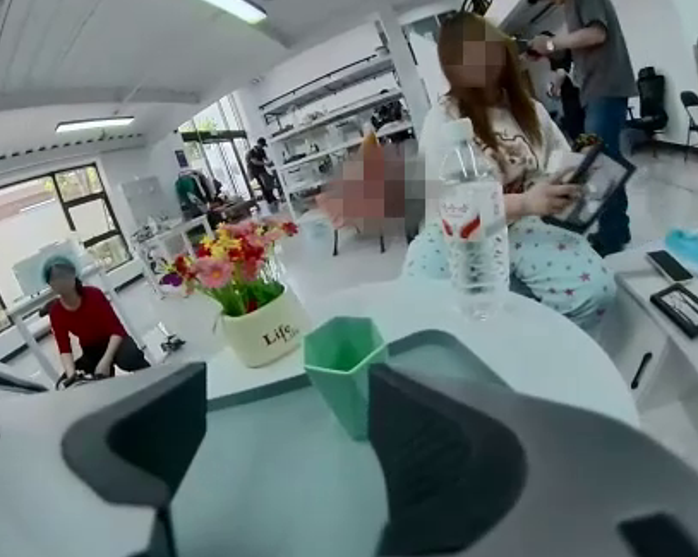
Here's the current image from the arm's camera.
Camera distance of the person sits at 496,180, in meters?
0.25 m
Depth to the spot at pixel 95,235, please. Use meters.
3.16 m
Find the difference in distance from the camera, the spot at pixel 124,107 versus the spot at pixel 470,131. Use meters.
2.01 m
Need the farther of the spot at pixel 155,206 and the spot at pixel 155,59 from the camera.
the spot at pixel 155,206
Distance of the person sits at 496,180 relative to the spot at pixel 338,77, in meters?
3.25 m
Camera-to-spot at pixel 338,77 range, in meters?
2.57 m
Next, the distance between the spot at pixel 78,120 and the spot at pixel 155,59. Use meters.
1.26 m
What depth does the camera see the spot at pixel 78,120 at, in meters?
1.62 m
